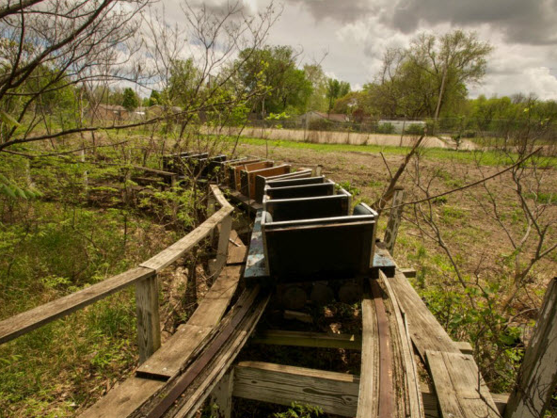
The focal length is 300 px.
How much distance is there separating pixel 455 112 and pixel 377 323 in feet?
178

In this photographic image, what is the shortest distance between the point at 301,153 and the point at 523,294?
1479 cm

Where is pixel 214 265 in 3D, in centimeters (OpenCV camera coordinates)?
(-96, 85, 456)

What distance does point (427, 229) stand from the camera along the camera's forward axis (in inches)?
269

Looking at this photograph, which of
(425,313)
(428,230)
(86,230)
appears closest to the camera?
(425,313)

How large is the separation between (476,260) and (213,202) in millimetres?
4874

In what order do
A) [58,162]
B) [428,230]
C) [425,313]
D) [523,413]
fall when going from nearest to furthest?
[523,413]
[425,313]
[58,162]
[428,230]

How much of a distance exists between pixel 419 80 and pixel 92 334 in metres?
52.8

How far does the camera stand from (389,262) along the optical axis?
3052 mm

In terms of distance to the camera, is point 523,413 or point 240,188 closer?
point 523,413

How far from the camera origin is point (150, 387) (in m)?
1.82

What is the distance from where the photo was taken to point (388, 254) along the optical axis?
10.8ft

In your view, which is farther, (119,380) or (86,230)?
(86,230)

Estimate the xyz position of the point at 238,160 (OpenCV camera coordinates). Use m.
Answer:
(-0.92, -1.13, 6.97)

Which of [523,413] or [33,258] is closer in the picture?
[523,413]

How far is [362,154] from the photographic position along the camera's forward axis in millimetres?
18319

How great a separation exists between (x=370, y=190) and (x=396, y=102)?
44419mm

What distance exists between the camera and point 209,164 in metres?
6.88

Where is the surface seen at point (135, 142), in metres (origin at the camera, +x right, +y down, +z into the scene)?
(-2.56, -1.19, 5.43)

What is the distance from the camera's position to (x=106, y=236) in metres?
5.47

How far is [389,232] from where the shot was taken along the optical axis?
4714mm

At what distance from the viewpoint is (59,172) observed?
18.6 ft

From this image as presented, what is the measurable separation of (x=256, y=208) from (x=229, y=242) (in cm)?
132
